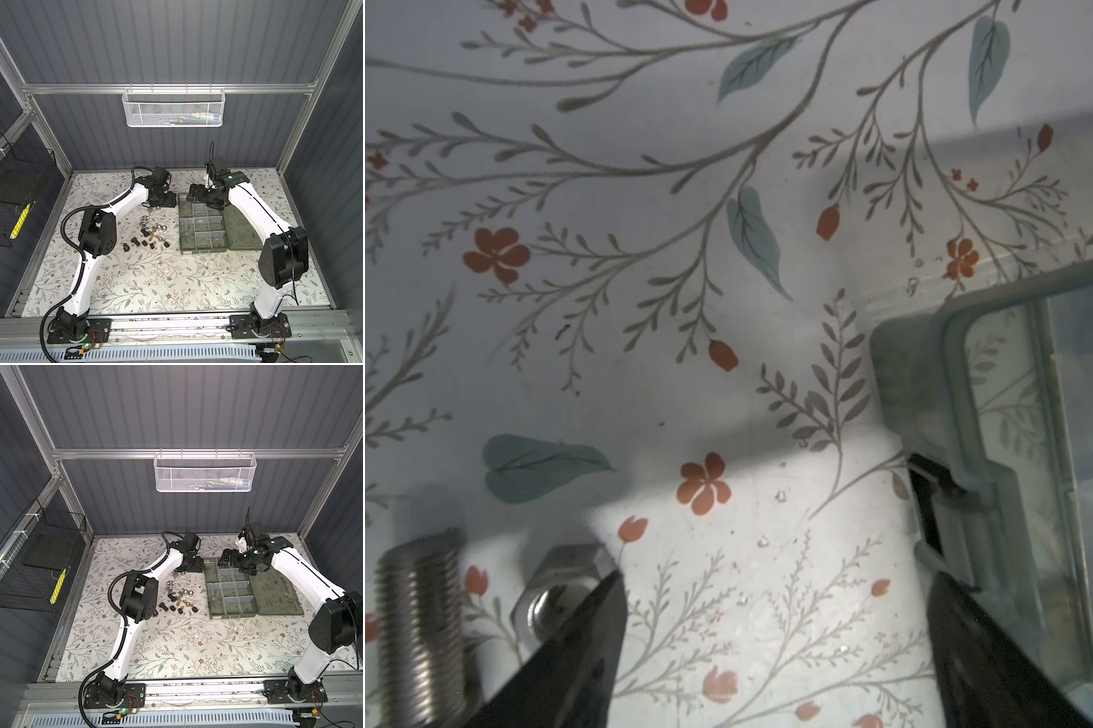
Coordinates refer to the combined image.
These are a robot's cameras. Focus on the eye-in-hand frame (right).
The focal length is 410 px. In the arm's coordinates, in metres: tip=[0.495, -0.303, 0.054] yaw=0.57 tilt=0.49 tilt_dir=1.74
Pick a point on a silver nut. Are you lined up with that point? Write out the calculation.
Silver nut: at (553, 594)
Going straight down, the gripper lands at: (750, 538)
Offset right in the image ≈ -0.055 m
Offset up in the image ≈ -0.008 m
Image right, in the arm's axes = (cos(yaw), sin(yaw)) = (cos(0.57), sin(0.57)) = (0.842, 0.540)
Image up, in the arm's axes = (-sin(yaw), cos(yaw)) = (-0.540, 0.842)
Move = offset right × image right + offset up × image up = -0.055 × (0.842, 0.540) + (-0.008) × (-0.540, 0.842) = (-0.042, -0.036) m
New position = tip + move = (0.495, -0.303) + (-0.042, -0.036) = (0.453, -0.339) m
Length of the move = √((-0.042)² + (-0.036)²) = 0.055 m
Lined up (within 0.02 m)? 0.055 ≥ 0.02, so no
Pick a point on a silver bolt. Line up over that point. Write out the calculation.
Silver bolt: at (418, 630)
Going straight down, the gripper lands at: (750, 538)
Offset right in the image ≈ -0.082 m
Offset up in the image ≈ -0.007 m
Image right, in the arm's axes = (cos(yaw), sin(yaw)) = (cos(0.57), sin(0.57)) = (0.842, 0.540)
Image up, in the arm's axes = (-sin(yaw), cos(yaw)) = (-0.540, 0.842)
Move = offset right × image right + offset up × image up = -0.082 × (0.842, 0.540) + (-0.007) × (-0.540, 0.842) = (-0.065, -0.050) m
New position = tip + move = (0.495, -0.303) + (-0.065, -0.050) = (0.430, -0.353) m
Length of the move = √((-0.065)² + (-0.050)²) = 0.082 m
Already lined up (within 0.02 m)? 0.082 ≥ 0.02, so no
